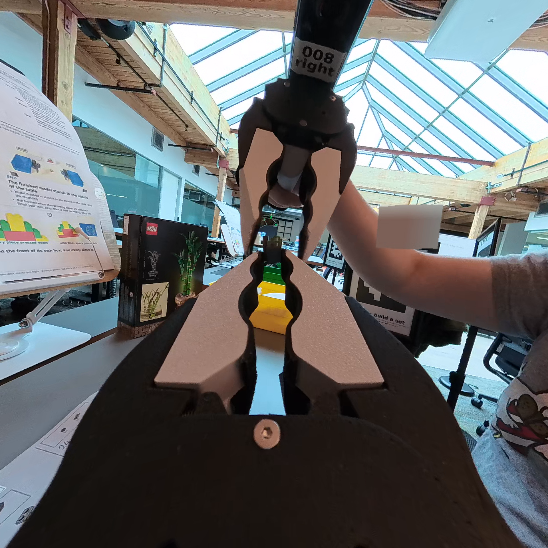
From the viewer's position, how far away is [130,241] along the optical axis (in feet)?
1.57

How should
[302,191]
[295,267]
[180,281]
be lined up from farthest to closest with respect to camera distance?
[180,281]
[302,191]
[295,267]

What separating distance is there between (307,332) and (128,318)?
535mm

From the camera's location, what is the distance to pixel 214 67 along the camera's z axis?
4791mm

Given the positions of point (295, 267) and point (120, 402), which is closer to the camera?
point (120, 402)

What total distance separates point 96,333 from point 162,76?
15.818ft

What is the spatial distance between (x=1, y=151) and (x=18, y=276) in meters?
0.18

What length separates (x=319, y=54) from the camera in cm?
16.9

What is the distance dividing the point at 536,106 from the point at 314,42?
683.0 cm

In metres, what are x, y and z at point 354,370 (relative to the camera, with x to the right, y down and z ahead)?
(0.023, 0.028, 0.067)

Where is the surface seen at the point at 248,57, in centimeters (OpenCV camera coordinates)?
(-51.8, -443.1, 471.2)

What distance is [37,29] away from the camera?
3.10 metres

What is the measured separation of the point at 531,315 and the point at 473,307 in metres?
0.06

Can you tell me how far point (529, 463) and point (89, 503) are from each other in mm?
436

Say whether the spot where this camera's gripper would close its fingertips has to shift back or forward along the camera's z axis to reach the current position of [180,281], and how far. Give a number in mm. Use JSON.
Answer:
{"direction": "forward", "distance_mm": 422}

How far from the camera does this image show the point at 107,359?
0.41m

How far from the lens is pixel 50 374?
1.153 feet

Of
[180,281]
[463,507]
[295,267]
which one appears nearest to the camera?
[463,507]

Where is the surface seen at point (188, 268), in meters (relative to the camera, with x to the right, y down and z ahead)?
(-0.218, -0.014, 0.589)

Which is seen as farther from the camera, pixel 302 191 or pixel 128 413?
pixel 302 191

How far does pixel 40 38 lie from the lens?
10.351ft

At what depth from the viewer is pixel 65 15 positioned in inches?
89.34

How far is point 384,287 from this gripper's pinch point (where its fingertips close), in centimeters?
31.2

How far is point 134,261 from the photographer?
476mm

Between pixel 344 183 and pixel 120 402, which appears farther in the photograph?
pixel 344 183

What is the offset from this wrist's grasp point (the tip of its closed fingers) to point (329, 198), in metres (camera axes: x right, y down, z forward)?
(0.042, -0.042, 0.019)

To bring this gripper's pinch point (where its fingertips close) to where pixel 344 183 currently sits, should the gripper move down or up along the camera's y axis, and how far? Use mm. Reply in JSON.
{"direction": "up", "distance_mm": 55}
